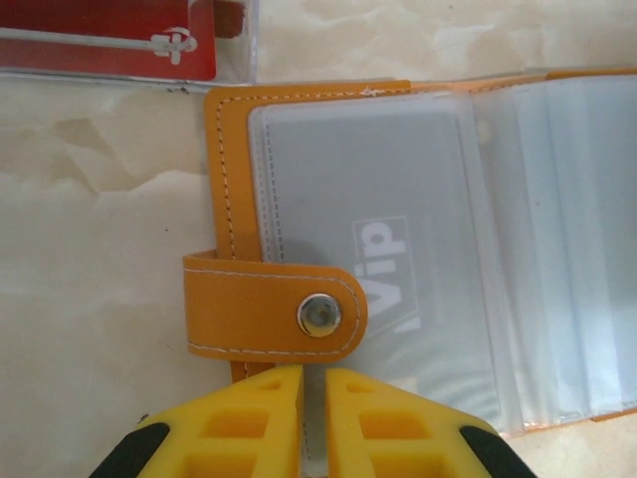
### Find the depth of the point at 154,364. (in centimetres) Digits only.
9.9

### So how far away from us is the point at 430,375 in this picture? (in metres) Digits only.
0.102

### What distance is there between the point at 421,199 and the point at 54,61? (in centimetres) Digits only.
9.9

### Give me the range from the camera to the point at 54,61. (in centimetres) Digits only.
9.6

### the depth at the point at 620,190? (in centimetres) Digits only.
11.3

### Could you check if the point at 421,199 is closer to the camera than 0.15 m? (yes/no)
Yes.

